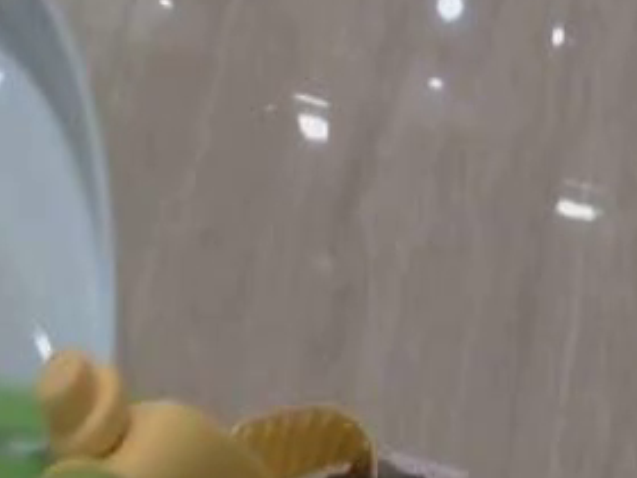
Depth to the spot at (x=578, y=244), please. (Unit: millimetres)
About 478 mm.
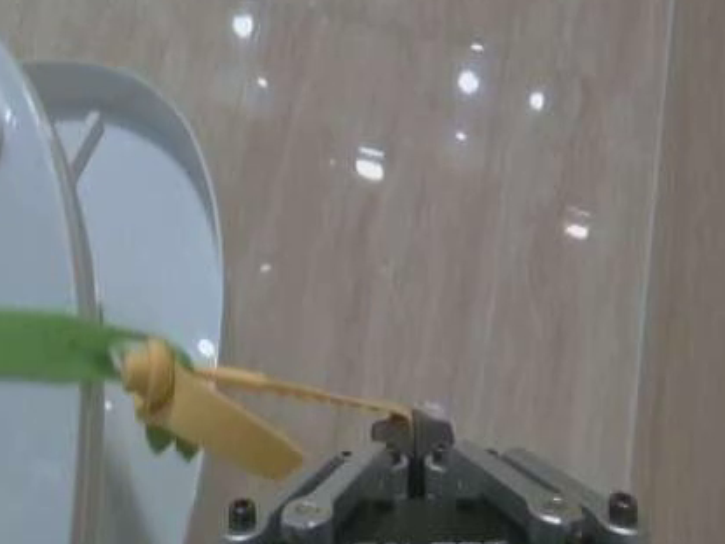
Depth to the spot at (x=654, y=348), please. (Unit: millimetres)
About 547 mm.
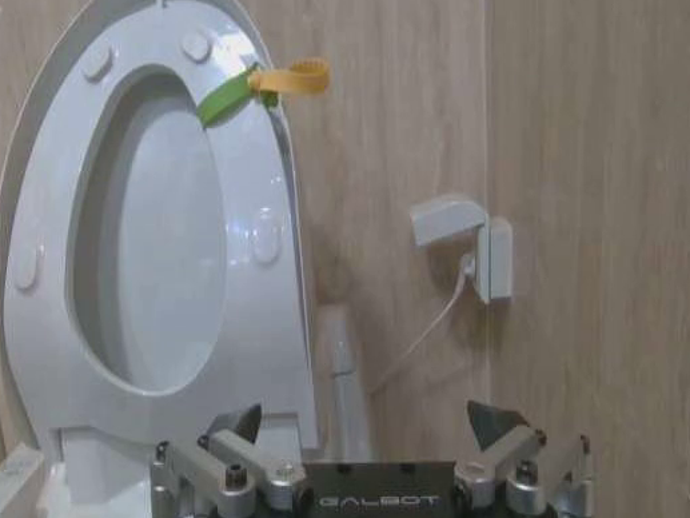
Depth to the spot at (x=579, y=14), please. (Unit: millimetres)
About 432 mm.
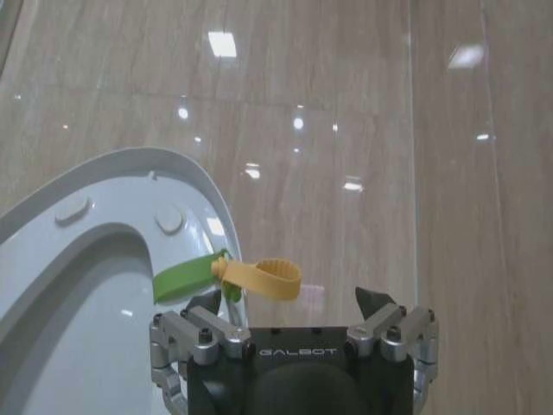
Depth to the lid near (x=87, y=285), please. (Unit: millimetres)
About 362 mm.
